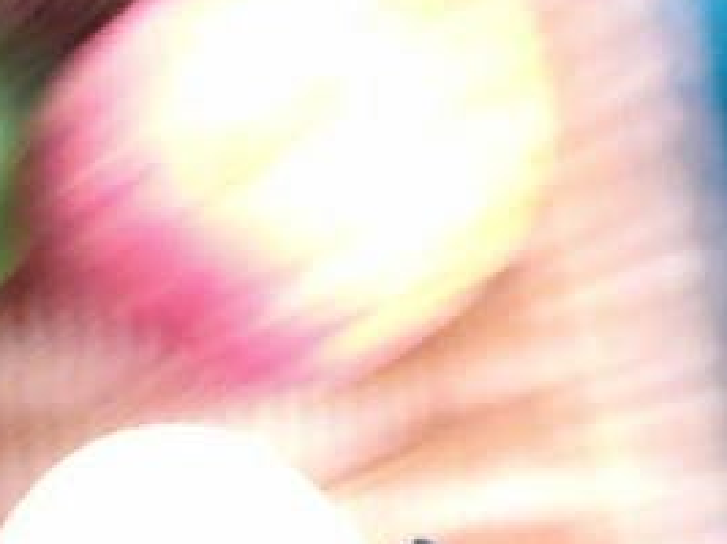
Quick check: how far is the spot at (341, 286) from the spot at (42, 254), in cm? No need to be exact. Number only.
7
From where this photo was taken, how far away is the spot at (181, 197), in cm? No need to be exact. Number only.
17
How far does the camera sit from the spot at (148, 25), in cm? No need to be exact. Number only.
18
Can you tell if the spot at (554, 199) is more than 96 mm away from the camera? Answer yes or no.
Yes.
